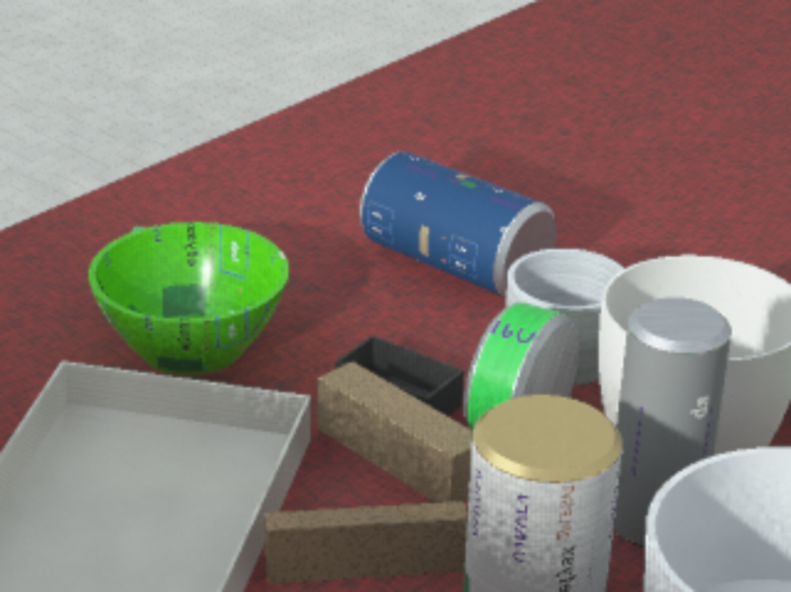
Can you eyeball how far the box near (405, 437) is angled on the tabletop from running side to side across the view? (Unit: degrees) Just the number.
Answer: 46
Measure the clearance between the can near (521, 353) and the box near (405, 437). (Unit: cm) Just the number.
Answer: 1.1
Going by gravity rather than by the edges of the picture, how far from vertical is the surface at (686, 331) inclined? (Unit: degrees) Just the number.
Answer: 88
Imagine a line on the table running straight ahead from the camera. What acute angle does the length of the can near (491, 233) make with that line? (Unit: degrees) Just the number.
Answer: 51
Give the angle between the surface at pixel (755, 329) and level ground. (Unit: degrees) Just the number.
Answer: 85
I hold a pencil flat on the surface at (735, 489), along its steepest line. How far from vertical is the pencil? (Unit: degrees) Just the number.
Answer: 4
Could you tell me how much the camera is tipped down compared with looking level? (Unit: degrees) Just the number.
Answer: 30
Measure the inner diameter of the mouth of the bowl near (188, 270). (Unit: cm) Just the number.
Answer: 11.6
